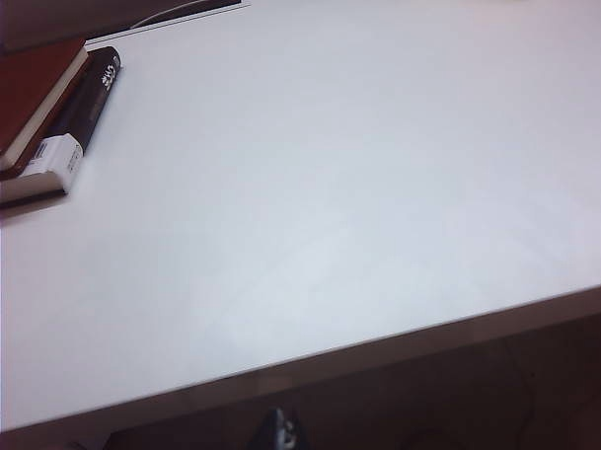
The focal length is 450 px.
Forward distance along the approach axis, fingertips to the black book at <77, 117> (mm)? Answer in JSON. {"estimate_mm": 333}
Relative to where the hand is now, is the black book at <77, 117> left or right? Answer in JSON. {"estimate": "left"}
